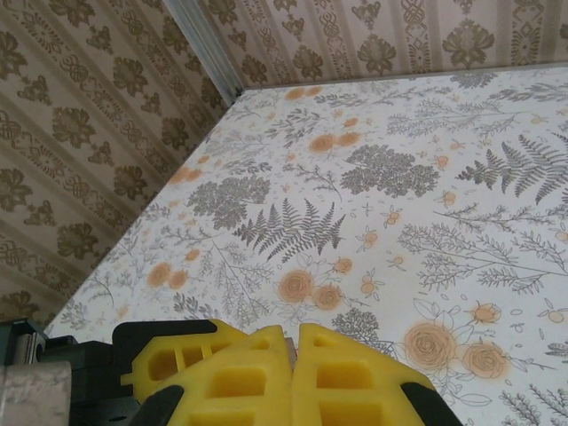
Tell me if the point at <515, 288> is beyond 20 inches from the camera. Write 1 for yes and 0 for no. Answer: 0
How much further from the camera does the point at <260, 199> appear to be than the point at <487, 408>? Tell me briefly. Answer: By about 10 inches.
Find the distance between the point at <283, 33> and the camera. Tell me briefly. Answer: Looks like 25 inches.
how about the point at <454, 57>, is it farther than 30 inches from the camera
Write 1 for yes and 0 for no. Answer: 0
